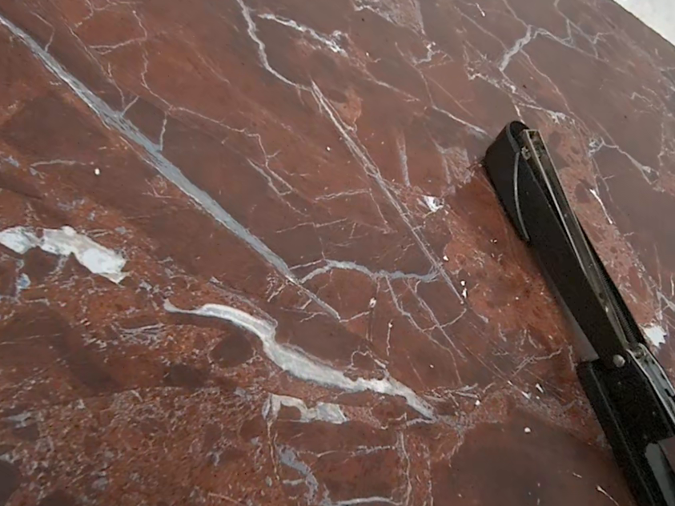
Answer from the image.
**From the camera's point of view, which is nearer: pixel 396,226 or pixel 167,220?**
pixel 167,220

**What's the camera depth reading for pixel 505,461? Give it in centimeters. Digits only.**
25.0

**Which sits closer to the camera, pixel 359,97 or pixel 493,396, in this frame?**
pixel 493,396

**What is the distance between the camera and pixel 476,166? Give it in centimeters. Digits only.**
34.4

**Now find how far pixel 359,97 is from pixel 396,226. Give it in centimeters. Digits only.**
8.2

